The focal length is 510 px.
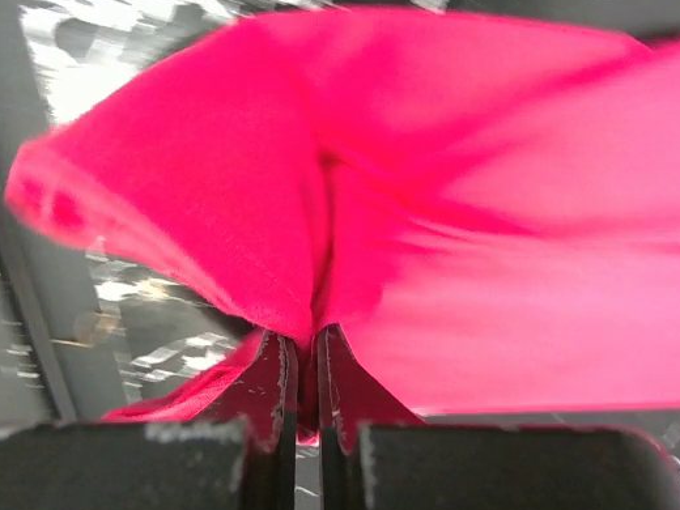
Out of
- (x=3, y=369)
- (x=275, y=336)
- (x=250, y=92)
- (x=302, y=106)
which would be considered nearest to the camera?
(x=275, y=336)

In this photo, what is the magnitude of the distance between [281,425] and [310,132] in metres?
0.145

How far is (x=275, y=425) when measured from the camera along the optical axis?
0.072m

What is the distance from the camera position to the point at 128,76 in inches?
7.61

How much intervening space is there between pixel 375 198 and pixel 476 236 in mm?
52

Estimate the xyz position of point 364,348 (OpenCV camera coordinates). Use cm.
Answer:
(1.2, 4.7, 25.6)

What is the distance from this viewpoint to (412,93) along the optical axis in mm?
205

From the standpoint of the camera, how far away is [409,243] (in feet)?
0.768

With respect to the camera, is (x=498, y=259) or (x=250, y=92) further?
(x=498, y=259)

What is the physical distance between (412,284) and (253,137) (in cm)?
11.3

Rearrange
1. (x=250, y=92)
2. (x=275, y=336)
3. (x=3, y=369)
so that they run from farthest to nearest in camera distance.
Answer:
(x=3, y=369)
(x=250, y=92)
(x=275, y=336)

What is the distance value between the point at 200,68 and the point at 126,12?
4.4 centimetres

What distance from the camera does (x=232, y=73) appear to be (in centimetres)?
17.5

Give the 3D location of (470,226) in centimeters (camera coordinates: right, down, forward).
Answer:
(5.9, -1.3, 23.7)

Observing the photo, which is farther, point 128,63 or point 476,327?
point 476,327

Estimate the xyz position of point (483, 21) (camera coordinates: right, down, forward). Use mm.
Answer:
(55, -90, 200)

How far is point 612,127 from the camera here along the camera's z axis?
22.7 cm

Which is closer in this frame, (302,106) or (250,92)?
(250,92)

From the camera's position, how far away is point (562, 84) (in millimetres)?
214

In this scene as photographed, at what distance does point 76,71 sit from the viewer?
0.620ft

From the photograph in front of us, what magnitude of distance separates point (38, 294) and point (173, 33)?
0.130 metres

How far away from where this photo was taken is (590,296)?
0.269 m

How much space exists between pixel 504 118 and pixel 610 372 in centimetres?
17.0
